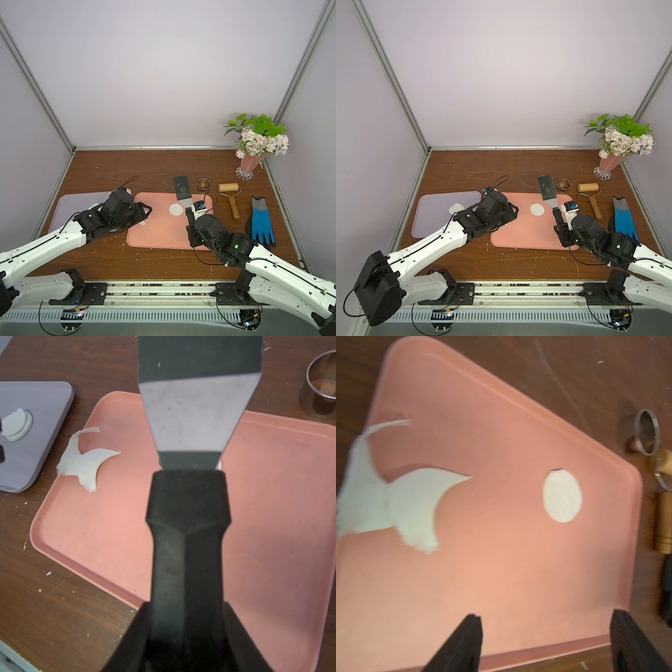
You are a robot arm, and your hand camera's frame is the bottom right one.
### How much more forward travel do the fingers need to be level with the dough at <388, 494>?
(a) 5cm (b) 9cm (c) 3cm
(b) 9cm

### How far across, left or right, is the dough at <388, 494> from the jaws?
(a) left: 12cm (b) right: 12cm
(a) left: 12cm

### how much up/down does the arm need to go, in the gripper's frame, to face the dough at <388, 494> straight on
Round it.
up: 1cm

